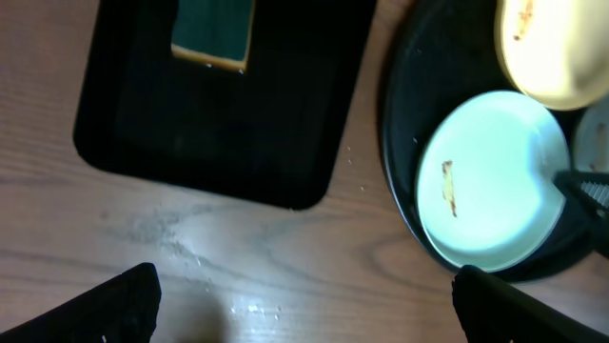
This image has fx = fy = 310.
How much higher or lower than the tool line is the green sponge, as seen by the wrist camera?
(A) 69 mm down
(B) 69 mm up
B
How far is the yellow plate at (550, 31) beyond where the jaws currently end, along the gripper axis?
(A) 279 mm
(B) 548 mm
A
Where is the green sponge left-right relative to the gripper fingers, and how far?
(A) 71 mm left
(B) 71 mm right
A
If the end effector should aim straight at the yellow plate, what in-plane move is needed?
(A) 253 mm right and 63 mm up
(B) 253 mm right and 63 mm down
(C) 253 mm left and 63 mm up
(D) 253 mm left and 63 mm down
A
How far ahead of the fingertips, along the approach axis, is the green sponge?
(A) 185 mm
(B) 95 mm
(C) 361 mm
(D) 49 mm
A
